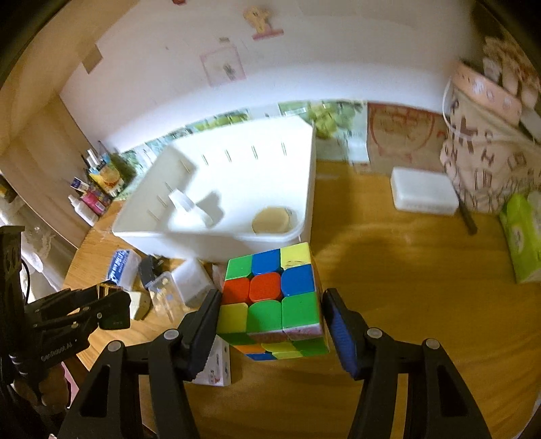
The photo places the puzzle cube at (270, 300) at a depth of 9.8 cm.
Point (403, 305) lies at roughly 19.8 cm from the camera.
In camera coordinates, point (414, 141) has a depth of 30.4 cm.
